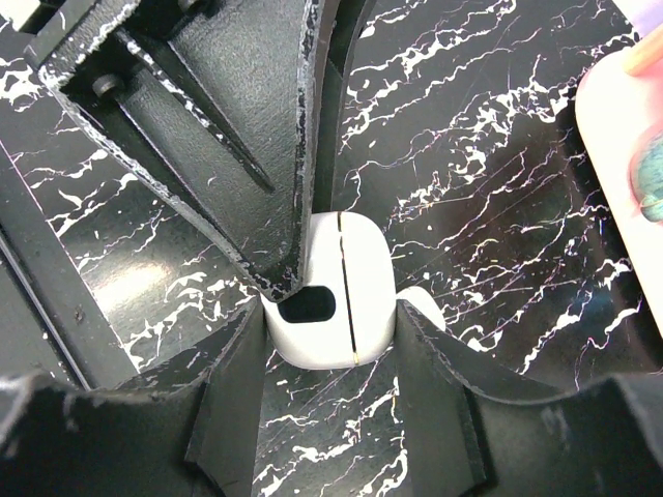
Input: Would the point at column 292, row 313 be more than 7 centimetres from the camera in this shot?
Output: Yes.
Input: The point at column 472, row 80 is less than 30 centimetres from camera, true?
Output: No.
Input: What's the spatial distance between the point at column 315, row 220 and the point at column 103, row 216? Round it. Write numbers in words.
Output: Twenty-nine centimetres.
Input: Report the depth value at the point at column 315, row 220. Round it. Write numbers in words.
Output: Thirteen centimetres.
